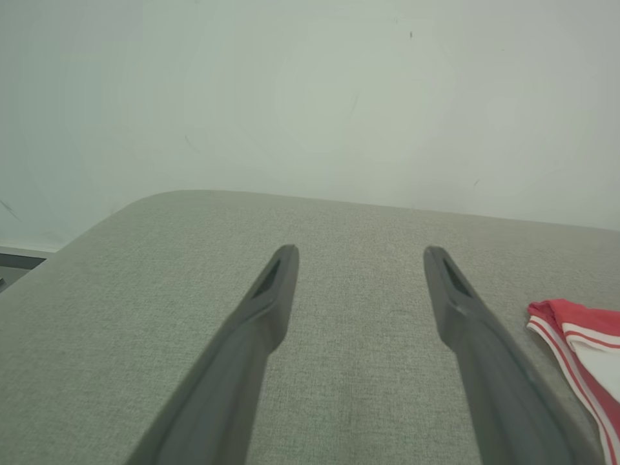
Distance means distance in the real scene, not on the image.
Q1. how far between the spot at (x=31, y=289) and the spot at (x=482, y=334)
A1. Around 377 millimeters.

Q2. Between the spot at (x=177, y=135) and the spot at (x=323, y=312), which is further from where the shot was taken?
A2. I think the spot at (x=177, y=135).

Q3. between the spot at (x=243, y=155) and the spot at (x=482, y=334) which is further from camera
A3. The spot at (x=243, y=155) sits farther back.

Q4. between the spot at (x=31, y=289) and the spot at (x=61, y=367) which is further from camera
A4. Probably the spot at (x=31, y=289).

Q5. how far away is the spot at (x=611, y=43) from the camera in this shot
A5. Roughly 478 millimeters from the viewpoint.

